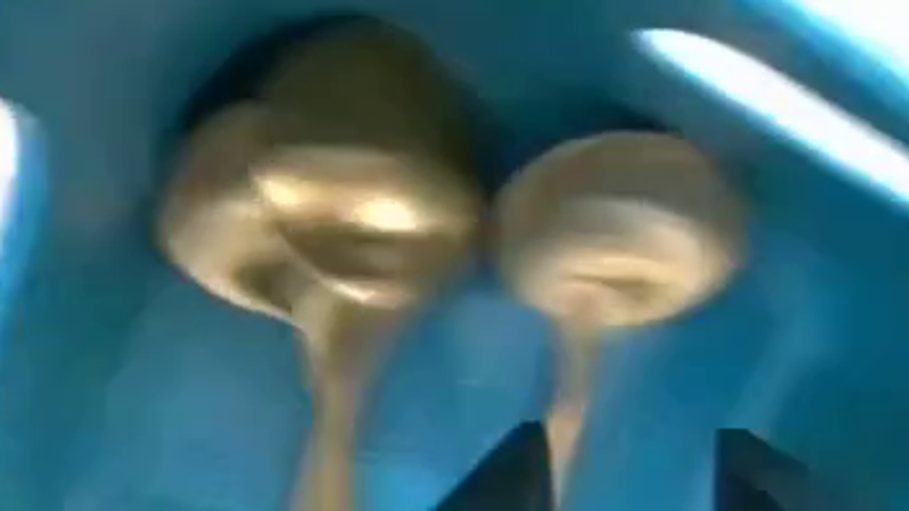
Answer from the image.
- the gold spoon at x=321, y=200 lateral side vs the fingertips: left
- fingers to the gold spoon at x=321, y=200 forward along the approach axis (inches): 0.4
